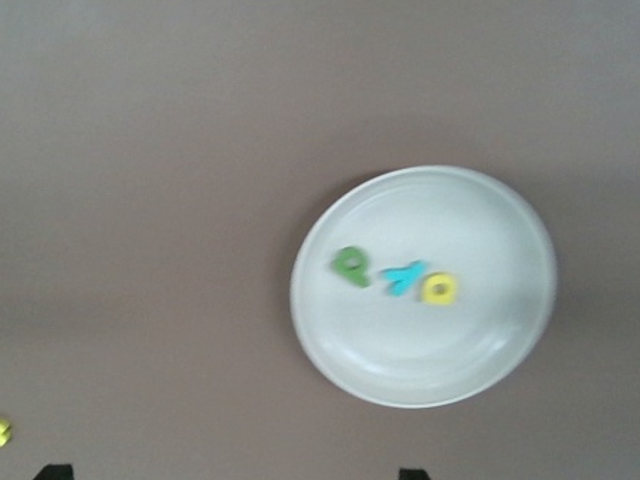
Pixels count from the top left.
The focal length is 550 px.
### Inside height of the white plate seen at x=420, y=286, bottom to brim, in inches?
0.8

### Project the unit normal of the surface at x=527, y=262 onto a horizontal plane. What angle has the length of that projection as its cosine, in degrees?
56

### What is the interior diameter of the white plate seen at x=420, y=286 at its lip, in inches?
7.5

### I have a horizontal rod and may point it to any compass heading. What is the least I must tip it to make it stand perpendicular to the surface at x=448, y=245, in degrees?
89

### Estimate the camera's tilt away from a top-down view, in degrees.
15

